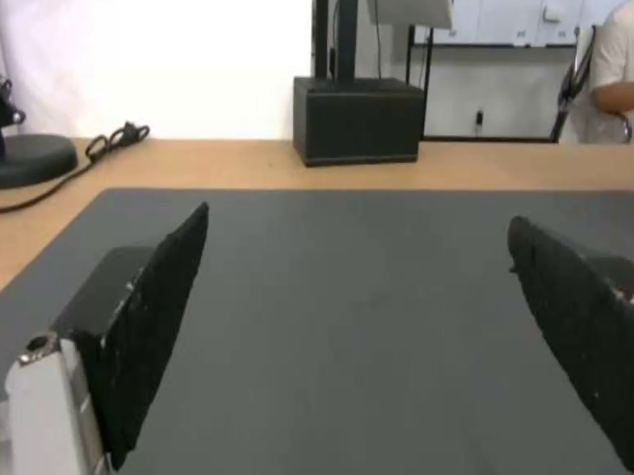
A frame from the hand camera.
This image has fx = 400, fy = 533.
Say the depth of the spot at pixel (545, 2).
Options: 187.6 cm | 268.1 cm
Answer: 268.1 cm
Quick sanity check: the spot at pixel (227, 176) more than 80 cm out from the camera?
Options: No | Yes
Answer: No
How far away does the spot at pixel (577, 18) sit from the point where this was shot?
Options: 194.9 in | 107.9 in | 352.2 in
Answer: 107.9 in
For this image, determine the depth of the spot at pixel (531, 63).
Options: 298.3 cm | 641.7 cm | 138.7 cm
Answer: 298.3 cm
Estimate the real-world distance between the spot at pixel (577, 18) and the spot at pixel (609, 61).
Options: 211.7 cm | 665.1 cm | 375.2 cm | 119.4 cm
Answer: 119.4 cm
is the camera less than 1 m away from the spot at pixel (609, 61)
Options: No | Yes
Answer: No
